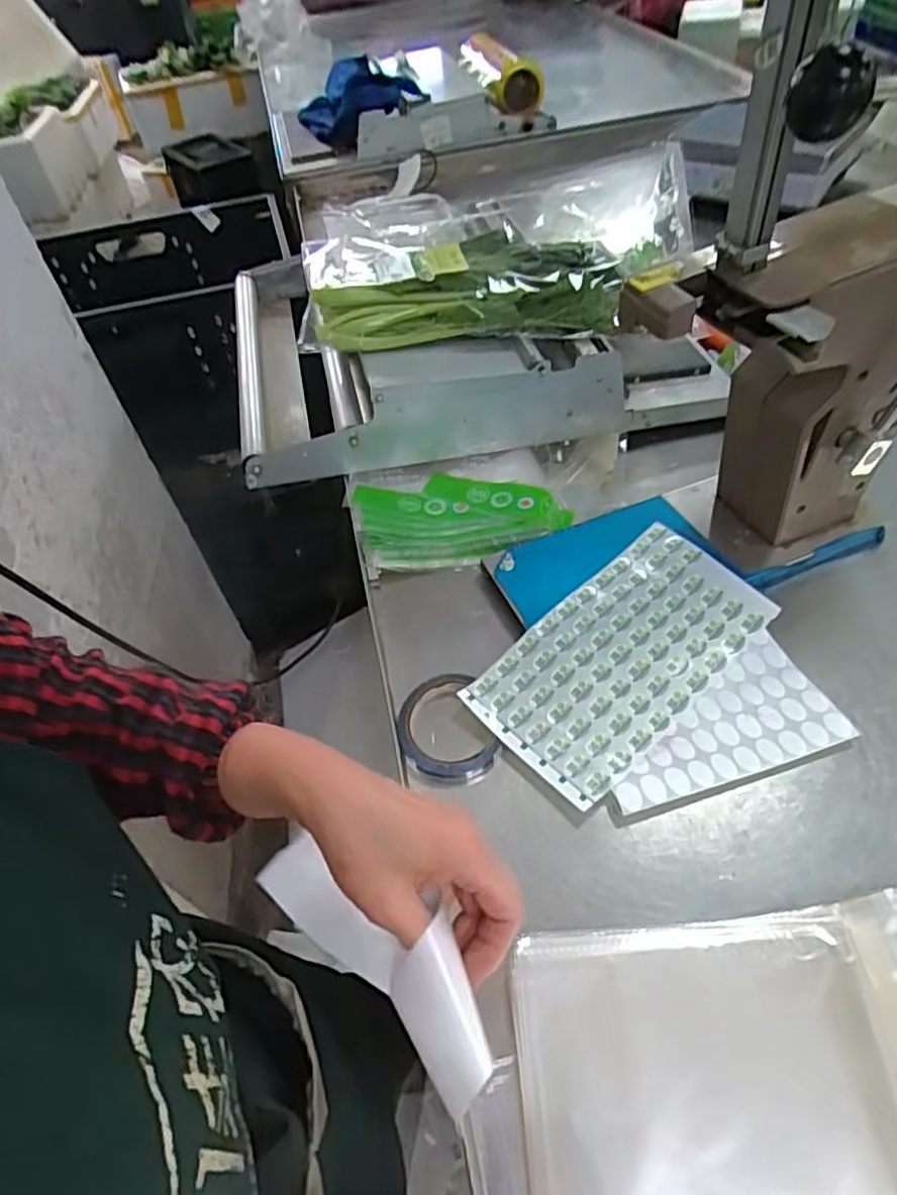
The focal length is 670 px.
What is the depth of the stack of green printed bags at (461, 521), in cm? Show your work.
Edges: (361, 543), (572, 512)
Real span ≈ 22.3 cm
Span in the image = √((572 − 361)² + (543 − 512)²) = 213 px
Depth = focal length × real span / span in the image = 670 × 22.3 / 213 = 70.1 cm
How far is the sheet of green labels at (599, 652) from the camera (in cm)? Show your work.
Edges: (711, 556), (519, 760)
Real span ≈ 24.2 cm
Span in the image = √((711 − 519)² + (760 − 556)²) = 280 px
Depth = focal length × real span / span in the image = 670 × 24.2 / 280 = 57.9 cm
